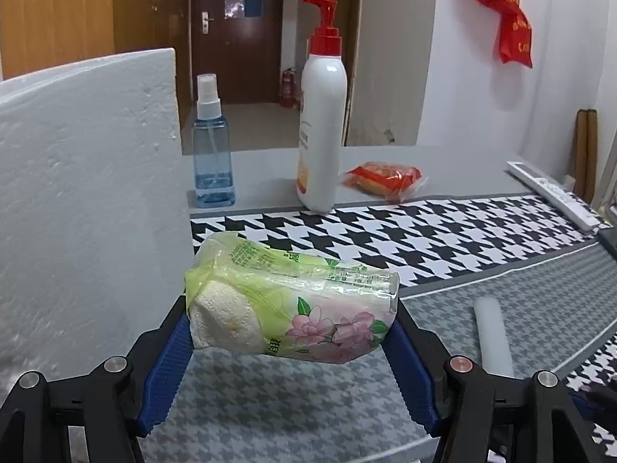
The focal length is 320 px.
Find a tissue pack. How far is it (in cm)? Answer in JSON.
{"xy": [293, 300], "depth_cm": 10.2}
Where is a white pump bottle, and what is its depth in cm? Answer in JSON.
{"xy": [321, 124], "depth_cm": 26.7}
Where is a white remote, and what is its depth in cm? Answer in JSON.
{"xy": [555, 196], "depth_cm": 34.1}
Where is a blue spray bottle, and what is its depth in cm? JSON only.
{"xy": [212, 161], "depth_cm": 29.8}
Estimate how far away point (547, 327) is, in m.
0.18
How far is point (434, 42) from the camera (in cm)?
108.9
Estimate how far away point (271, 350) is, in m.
0.10
